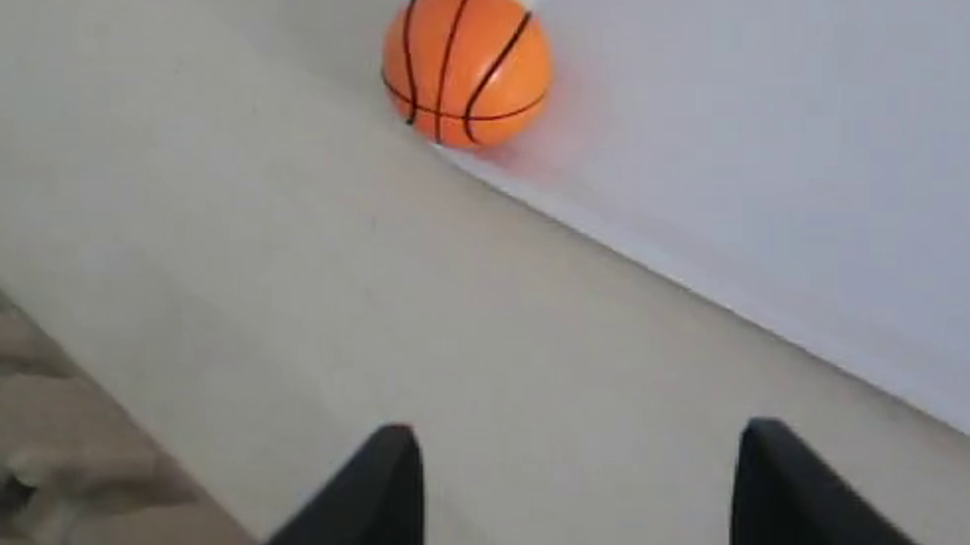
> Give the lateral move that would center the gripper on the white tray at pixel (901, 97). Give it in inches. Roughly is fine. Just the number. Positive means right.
4
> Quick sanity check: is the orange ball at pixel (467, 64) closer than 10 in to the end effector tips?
Yes.
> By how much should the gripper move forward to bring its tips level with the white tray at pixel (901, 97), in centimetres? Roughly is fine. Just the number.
22
